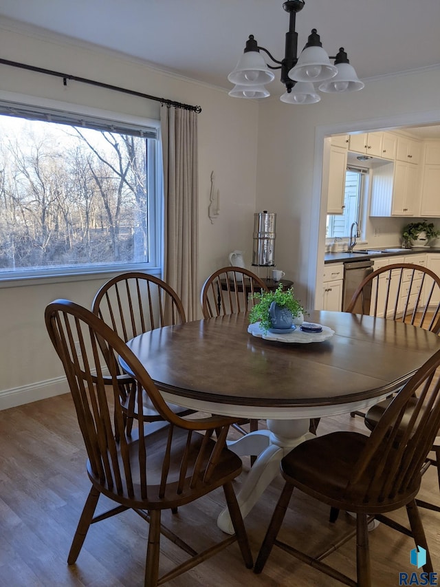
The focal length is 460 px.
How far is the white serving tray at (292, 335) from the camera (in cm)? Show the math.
Endpoints: (247, 331), (333, 336)
Physical size ~ 38.8 cm
Size in the image = sqrt((333 - 247)**2 + (336 - 331)**2) = 86 px
Distance = focal length * physical size / size in the image = 460 * 38.8 / 86 = 207.5 cm
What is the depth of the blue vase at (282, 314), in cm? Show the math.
Endpoints: (275, 302), (275, 330)
Physical size ~ 12.9 cm
Size in the image = 330 - 302 = 28 px
Distance = focal length * physical size / size in the image = 460 * 12.9 / 28 = 211.9 cm
